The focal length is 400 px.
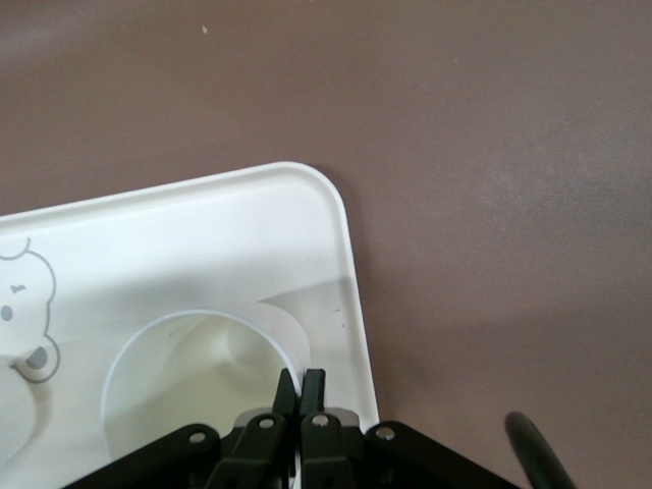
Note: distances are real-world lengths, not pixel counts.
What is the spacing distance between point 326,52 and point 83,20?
0.149m

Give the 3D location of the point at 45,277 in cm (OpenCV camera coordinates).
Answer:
(-17.1, 1.9, 23.6)

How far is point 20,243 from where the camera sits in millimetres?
237

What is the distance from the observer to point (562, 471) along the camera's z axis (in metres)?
0.199

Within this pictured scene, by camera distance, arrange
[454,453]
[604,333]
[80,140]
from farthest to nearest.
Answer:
[80,140] → [604,333] → [454,453]

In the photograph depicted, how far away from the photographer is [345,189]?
218 millimetres

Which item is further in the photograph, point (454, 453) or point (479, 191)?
point (479, 191)

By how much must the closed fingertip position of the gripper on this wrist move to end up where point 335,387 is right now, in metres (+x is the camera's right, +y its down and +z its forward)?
(0.015, 0.019, 0.054)

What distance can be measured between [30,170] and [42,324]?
0.094m

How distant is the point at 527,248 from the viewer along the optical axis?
208mm

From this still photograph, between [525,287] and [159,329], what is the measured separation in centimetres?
18.1

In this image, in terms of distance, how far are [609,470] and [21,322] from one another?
343 millimetres

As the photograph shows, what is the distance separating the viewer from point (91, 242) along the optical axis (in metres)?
0.232

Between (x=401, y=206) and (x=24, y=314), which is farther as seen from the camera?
(x=24, y=314)

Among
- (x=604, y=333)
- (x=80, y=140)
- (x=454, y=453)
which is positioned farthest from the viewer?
(x=80, y=140)

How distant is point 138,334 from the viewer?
0.152 meters

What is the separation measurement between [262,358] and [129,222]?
11.1cm

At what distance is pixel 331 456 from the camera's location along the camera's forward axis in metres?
0.095

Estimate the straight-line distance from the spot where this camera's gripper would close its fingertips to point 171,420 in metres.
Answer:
0.064

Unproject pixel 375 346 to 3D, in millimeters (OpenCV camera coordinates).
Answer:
(26, 56, 218)

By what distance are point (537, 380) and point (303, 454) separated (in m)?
0.163

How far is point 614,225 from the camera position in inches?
8.00

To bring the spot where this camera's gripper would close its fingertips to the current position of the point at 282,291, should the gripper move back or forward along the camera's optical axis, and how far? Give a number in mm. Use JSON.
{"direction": "forward", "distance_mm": 56}

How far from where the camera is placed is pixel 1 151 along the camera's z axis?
241 millimetres

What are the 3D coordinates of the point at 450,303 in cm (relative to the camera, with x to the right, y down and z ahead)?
(6.6, 3.1, 21.3)

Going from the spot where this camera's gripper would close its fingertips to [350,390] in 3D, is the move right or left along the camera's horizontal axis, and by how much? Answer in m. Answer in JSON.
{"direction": "right", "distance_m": 0.023}
